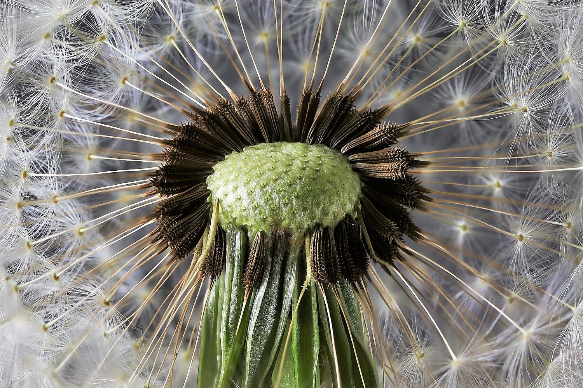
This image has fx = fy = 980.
- Tell me the width of the brown spiky seed cluster @ (x=309, y=130) in the real world. Give it in mm. Reply in plain English.
- Looks like 15 mm.
- Looking at this photo, what's the depth of the brown spiky seed cluster @ (x=309, y=130)? Give it in mm. Reply in plain English.
- Somewhere near 54 mm.
